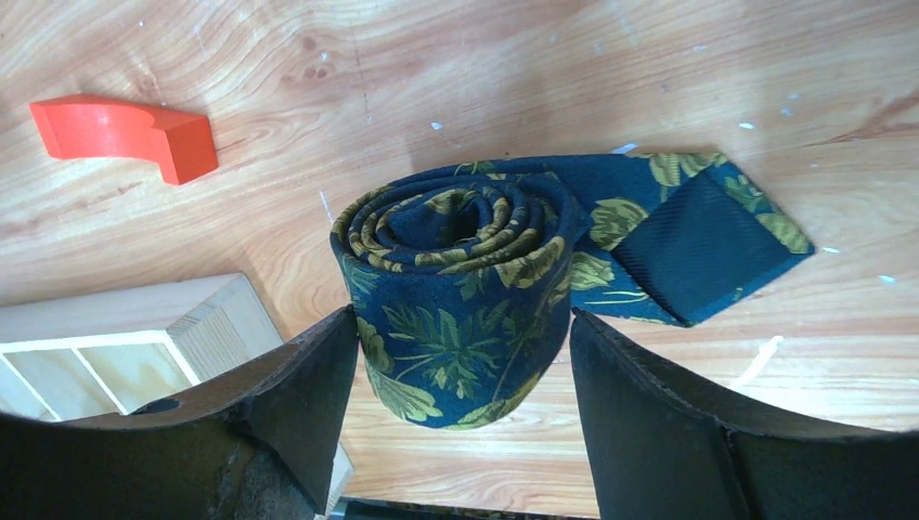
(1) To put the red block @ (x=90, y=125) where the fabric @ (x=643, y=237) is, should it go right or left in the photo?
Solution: right
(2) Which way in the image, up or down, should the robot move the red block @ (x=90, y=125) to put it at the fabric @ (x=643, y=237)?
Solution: down
